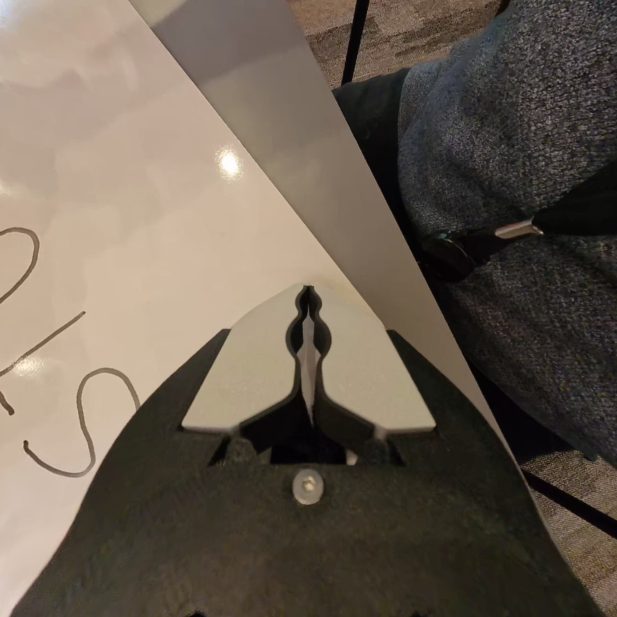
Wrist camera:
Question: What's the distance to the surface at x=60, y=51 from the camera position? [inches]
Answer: ~6.3 in

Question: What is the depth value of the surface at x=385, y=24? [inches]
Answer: ~43.7 in

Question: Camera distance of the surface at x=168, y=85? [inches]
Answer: ~6.3 in

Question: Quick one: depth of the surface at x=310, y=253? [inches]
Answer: ~6.0 in

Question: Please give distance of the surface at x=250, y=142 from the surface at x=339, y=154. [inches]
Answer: ~2.2 in

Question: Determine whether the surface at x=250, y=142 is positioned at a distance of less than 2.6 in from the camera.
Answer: no

